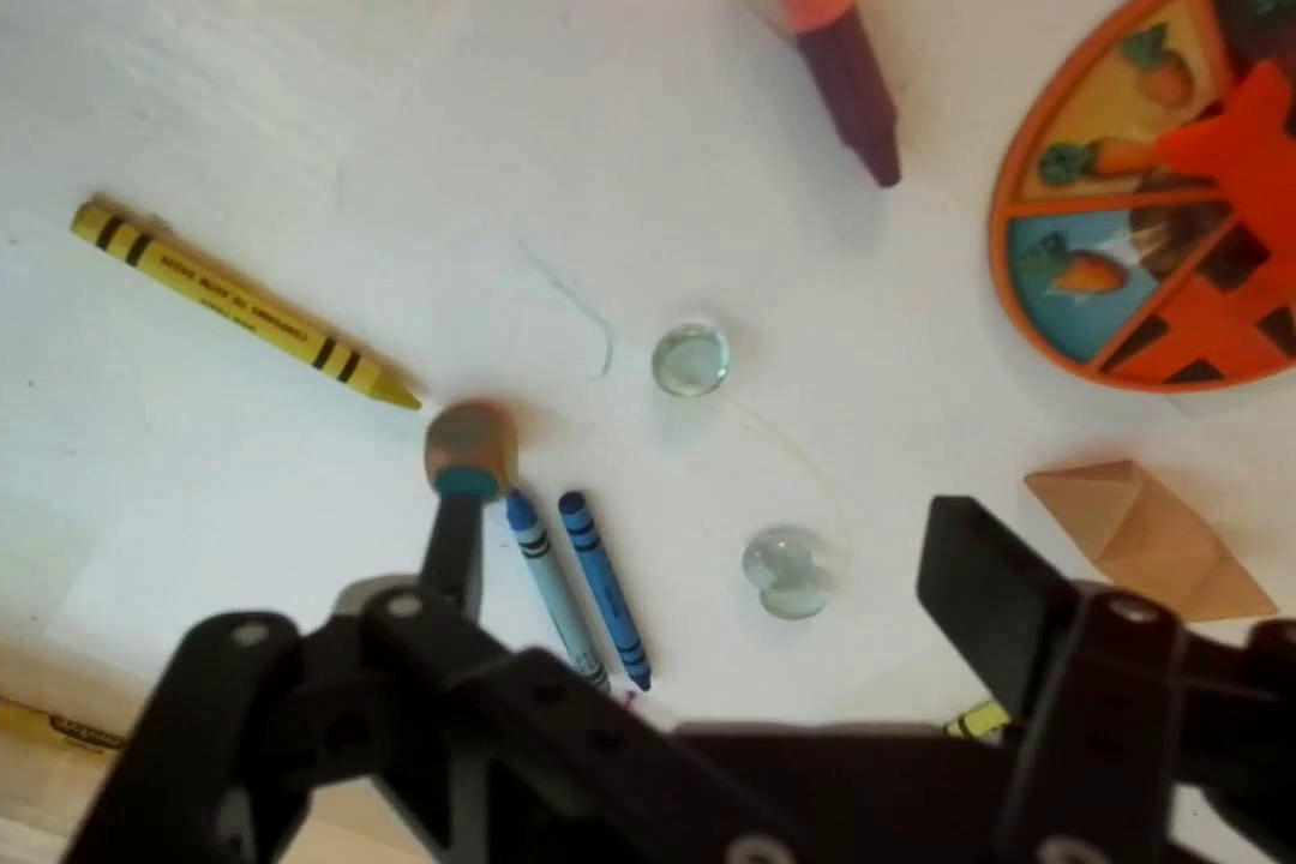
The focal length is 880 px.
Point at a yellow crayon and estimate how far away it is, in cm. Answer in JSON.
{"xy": [240, 310], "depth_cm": 20.1}
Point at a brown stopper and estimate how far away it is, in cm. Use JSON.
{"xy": [471, 435], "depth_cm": 21.5}
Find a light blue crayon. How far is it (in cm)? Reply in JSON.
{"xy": [556, 588], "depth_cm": 25.4}
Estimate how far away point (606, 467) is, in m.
0.231
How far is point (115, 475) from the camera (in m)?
0.245
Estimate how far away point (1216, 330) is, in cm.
19.0
